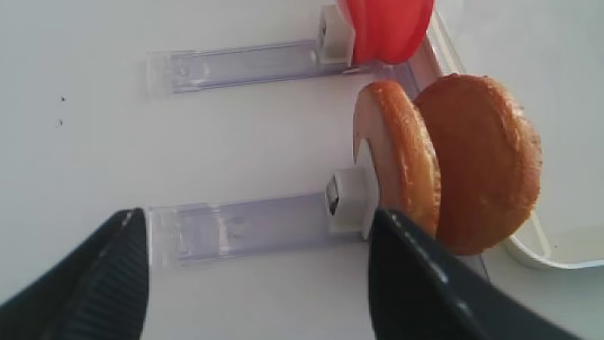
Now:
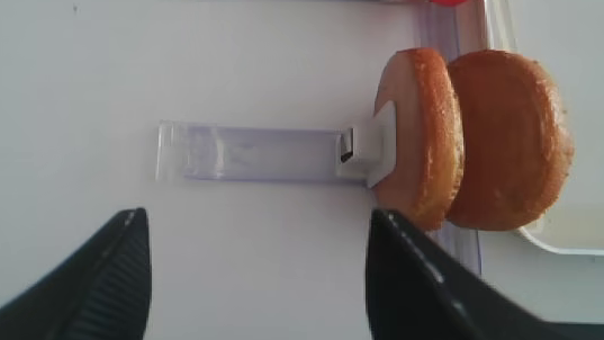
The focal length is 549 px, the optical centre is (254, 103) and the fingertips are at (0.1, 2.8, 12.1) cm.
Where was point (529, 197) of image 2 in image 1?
[511, 191]
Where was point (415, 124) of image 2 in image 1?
[385, 141]
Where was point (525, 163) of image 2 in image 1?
[499, 160]
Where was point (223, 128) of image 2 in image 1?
[213, 207]
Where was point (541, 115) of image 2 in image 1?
[500, 112]
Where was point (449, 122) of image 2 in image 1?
[414, 129]
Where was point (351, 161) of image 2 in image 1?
[339, 208]
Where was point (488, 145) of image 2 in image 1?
[462, 160]
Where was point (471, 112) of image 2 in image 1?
[440, 136]
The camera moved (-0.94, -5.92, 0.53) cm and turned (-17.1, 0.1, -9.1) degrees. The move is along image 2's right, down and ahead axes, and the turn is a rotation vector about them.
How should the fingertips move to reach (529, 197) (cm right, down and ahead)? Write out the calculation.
Match in image 1: (511, 191)
Lens distortion: small
With the camera's turn undone = (511, 191) rotated by (17.1, -0.1, 9.1) degrees = (502, 66)
Disparity in y = 66 - 197 = -131 px
Pixels from centre = 66 - 103 = -37 px
Depth = (focal length · move down - pixels from centre · move ahead) / disparity = (549 · (-5.92) - (-37) · 0.53) / (-131) = (-3250.08 - (-19.61)) / (-131) = -3230.47 / (-131) = 24.7 cm
Right of the camera ≈ 12.2 cm
Down from the camera ≈ 4.2 cm
Offset = (right, down, depth) - fingertips = (12.2, 4.2, 24.7) - (0.1, 2.8, 12.1) = (12.1, 1.4, 12.6) cm
Would closing now pinch that exact spot? no
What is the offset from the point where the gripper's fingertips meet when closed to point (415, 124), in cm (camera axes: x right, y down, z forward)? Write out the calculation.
Match in image 1: (385, 141)
Lens distortion: small
With the camera's turn undone = (385, 141) rotated by (17.1, -0.1, 9.1) degrees = (392, -3)
Disparity in y = -3 - 124 = -127 px
Pixels from centre = -3 - 103 = -106 px
Depth = (focal length · move down - pixels from centre · move ahead) / disparity = (549 · (-5.92) - (-106) · 0.53) / (-127) = (-3250.08 - (-56.18)) / (-127) = -3193.9 / (-127) = 25.1 cm
Right of the camera = (x - centre x) · depth / focal length = (415 - 254) · 25.1 / 549 = 7.4 cm
Down from the camera = (y - centre y) · depth / focal length = (124 - 103) · 25.1 / 549 = 1.0 cm
Offset = (right, down, depth) - fingertips = (7.4, 1.0, 25.1) - (0.1, 2.8, 12.1) = (7.3, -1.8, 13.0) cm
Would closing now pinch that exact spot? no
